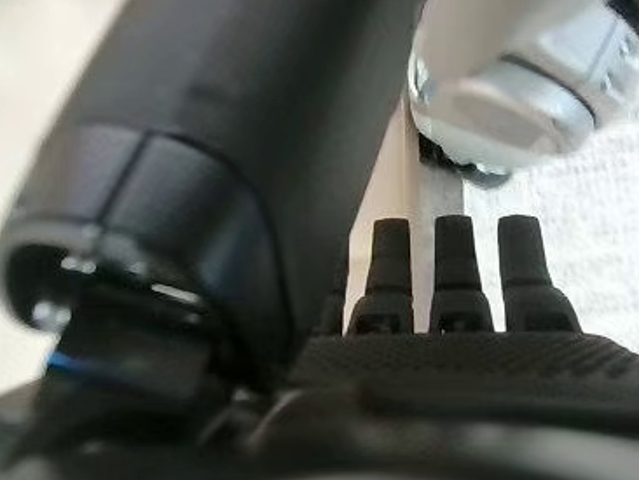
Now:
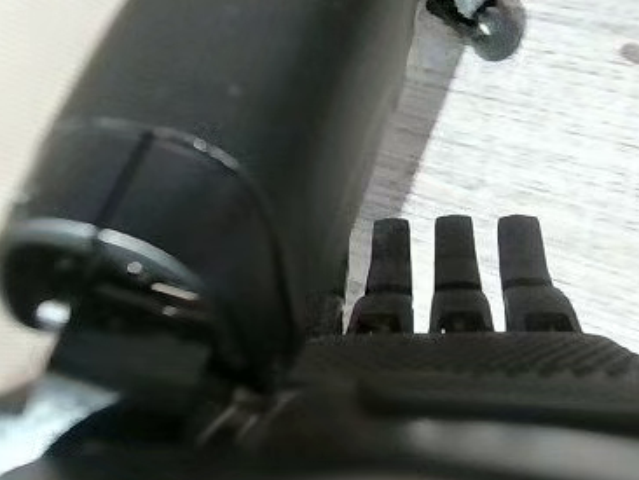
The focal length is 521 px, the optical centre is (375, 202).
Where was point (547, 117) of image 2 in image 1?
[573, 223]
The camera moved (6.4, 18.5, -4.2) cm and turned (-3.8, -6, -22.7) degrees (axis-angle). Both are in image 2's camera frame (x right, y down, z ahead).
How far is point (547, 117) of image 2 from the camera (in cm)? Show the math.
Match in image 1: (573, 223)
Lens distortion: small
Corrected for the turn = (573, 223) rotated by (3.8, 6, 22.7) degrees = (618, 278)
Shift in y = 278 - 117 = 161 px
Pixels from centre = 278 - 202 = 76 px
Depth = (focal length · move down - pixels from centre · move ahead) / shift = (521 · 18.5 - 76 · (-4.2)) / 161 = (9638.5 - (-319.2)) / 161 = 9957.7 / 161 = 61.8 cm
